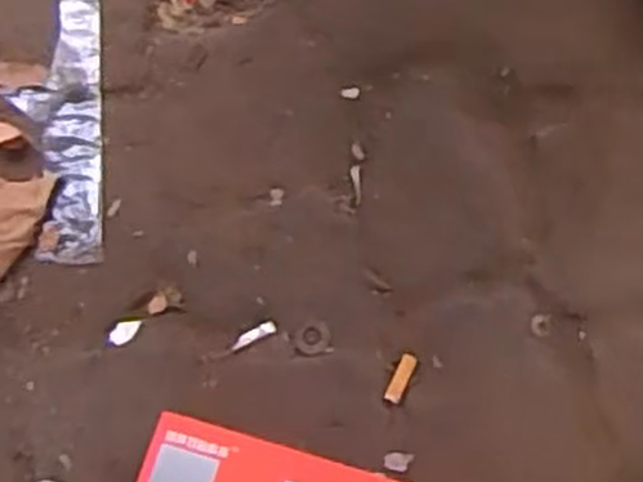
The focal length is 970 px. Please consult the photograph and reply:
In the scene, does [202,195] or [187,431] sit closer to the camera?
[187,431]

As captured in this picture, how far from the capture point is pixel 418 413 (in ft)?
1.979

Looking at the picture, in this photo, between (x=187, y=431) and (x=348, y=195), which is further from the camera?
(x=348, y=195)

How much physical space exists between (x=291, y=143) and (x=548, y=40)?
0.195 metres

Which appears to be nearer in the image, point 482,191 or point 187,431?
point 187,431

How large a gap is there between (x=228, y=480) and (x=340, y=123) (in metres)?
0.253

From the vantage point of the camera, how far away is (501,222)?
0.632 m

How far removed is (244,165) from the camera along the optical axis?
2.173ft

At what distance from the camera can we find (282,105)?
67.2 cm

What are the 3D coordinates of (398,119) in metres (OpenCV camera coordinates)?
(0.054, -0.082, 0.663)

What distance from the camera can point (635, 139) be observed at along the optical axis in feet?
2.105

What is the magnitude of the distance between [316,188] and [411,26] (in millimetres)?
135

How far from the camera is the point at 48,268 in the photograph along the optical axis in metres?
0.656

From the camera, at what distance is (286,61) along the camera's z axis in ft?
2.234

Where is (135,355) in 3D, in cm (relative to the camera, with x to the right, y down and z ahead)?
(-11.7, 7.4, 63.6)

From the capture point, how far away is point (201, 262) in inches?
25.59

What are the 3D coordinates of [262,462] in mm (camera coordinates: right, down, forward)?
(-32, 125, 549)

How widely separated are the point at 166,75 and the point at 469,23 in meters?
0.212

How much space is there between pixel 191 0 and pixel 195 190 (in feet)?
0.465

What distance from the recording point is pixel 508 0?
69.2cm

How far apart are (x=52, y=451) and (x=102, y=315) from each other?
91 mm
